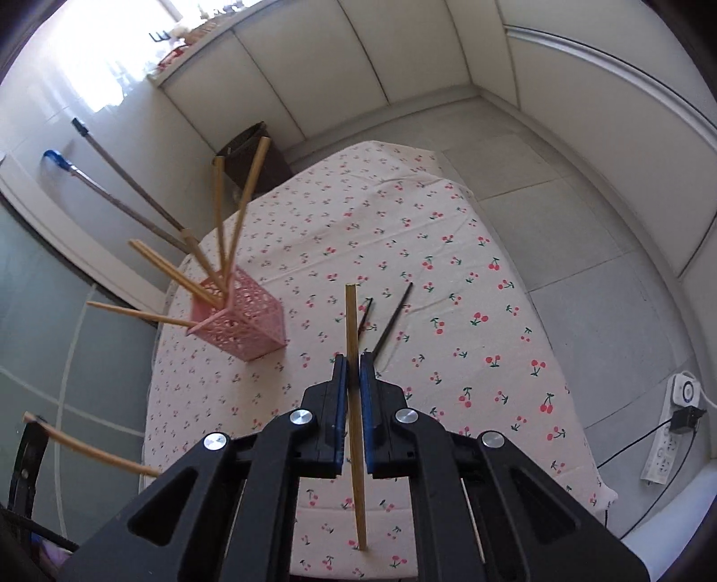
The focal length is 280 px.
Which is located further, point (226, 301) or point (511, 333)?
point (226, 301)

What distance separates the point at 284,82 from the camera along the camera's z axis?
0.847 metres

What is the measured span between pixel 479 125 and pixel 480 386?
1017 mm

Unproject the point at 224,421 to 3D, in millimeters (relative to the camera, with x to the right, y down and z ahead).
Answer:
(-170, 166, 307)

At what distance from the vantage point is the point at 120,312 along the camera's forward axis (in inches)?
8.58

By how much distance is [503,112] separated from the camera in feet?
2.678

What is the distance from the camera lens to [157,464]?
312 millimetres

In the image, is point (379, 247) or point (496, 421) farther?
point (379, 247)

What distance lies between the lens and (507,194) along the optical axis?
62.3cm

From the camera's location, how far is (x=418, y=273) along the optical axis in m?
0.304

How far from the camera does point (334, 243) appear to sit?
380 mm

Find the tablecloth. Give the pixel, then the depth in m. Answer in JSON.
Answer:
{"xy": [448, 251], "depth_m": 0.301}

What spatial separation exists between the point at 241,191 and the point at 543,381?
1.145 m

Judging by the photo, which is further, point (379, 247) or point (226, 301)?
point (379, 247)

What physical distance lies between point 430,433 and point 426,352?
19.1cm

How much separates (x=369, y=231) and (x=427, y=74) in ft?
3.360

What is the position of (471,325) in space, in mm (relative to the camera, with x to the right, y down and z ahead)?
(113, 29, 248)

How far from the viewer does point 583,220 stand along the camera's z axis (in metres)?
0.487
